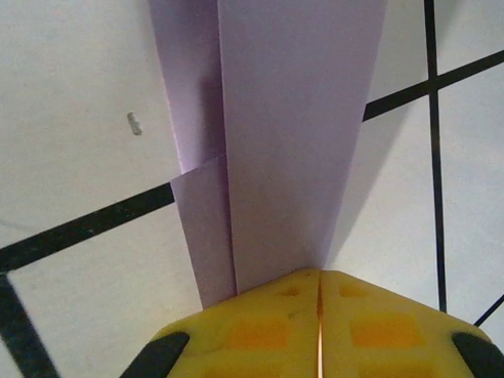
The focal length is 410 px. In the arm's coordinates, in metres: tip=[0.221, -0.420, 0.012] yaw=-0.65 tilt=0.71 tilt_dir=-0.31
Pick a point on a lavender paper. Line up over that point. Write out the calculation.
Lavender paper: at (292, 99)
Spot straight below the gripper: (309, 283)
Error right in the image ≈ -0.007 m
Error up in the image ≈ 0.045 m
Image right, in the arm's axes = (cos(yaw), sin(yaw)) = (cos(-0.65), sin(-0.65)) = (0.796, -0.605)
Image up, in the arm's axes = (-sin(yaw), cos(yaw)) = (0.605, 0.796)
Move = error right * image right + error up * image up = -0.007 * (0.796, -0.605) + 0.045 * (0.605, 0.796) = (0.022, 0.040) m
Target = tip + move = (0.221, -0.420) + (0.022, 0.040) = (0.243, -0.380) m
Length of the move = sqrt(0.022^2 + 0.040^2) = 0.046 m
Lined up before moving (within 0.02 m)? 0.046 >= 0.02, so no
